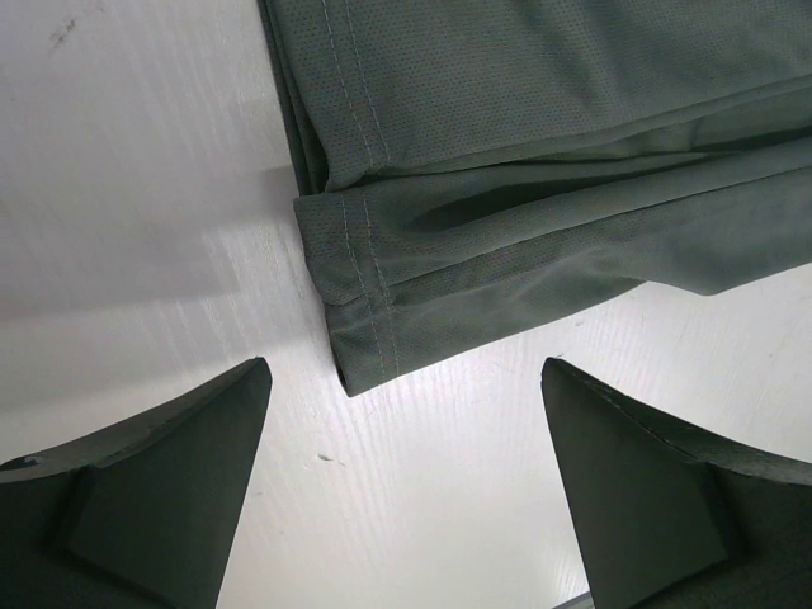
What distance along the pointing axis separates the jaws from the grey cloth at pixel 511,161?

roughly 0.070 meters

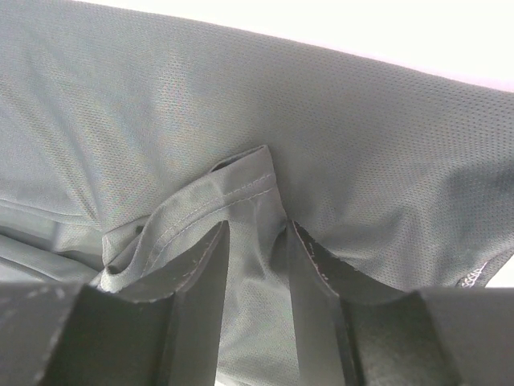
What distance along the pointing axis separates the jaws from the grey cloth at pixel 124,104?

roughly 0.051 meters

